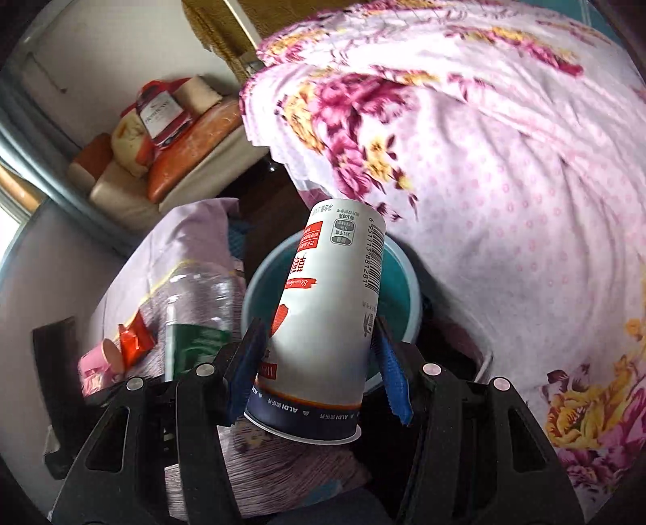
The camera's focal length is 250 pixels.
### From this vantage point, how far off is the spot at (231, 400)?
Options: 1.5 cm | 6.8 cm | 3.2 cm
6.8 cm

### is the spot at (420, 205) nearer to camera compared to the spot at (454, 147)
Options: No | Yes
No

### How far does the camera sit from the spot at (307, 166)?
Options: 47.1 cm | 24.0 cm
47.1 cm

